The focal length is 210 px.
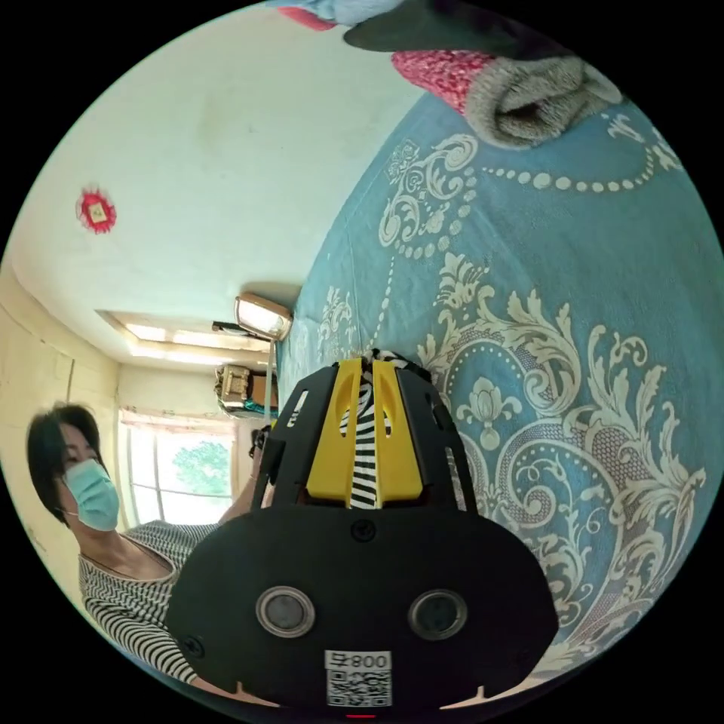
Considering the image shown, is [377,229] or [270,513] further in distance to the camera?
[377,229]

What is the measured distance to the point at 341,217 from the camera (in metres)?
0.442

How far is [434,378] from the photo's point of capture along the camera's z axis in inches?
6.64

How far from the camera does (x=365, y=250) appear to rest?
12.36 inches

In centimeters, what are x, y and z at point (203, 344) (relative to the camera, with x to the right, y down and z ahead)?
(-143.2, -20.1, 154.9)

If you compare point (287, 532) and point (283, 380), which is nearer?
point (287, 532)

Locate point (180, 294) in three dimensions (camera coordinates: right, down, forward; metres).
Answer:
(-0.875, -0.344, 0.742)

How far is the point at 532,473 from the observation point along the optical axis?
88mm

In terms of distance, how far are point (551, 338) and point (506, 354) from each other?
0.100 ft

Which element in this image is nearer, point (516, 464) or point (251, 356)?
point (516, 464)

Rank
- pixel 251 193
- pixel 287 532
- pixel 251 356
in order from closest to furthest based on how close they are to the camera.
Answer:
pixel 287 532
pixel 251 193
pixel 251 356

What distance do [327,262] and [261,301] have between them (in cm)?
46.9

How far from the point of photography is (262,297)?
2.795ft

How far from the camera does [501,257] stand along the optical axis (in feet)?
0.382

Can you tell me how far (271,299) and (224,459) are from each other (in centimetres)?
249.1

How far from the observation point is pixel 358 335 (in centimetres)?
31.1

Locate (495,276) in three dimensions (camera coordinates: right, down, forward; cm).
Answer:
(9.0, -6.2, 12.1)

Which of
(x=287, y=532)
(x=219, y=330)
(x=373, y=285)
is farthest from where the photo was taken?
(x=219, y=330)

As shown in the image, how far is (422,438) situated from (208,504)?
344.8cm

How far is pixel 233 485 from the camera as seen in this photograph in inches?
88.09

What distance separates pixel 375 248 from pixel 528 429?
29.1 cm

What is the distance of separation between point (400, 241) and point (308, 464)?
0.252 m

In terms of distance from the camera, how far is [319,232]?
544 millimetres
